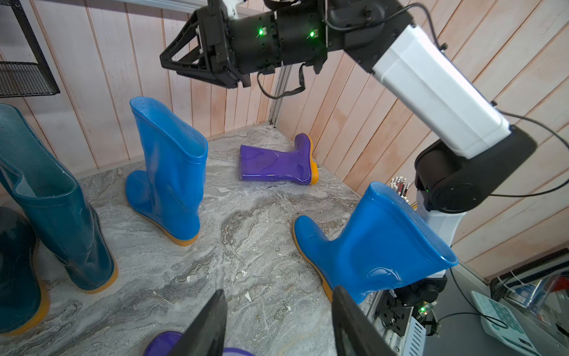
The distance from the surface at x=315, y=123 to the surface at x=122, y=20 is 67 centimetres.
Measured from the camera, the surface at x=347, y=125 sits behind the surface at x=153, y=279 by 39 centimetres.
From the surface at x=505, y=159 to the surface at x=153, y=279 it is 60 centimetres.
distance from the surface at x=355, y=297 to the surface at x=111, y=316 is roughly 46 centimetres
